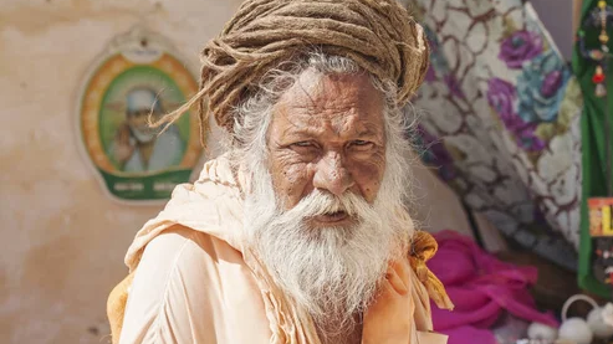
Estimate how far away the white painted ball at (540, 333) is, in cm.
402.3
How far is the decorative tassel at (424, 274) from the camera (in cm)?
242.6
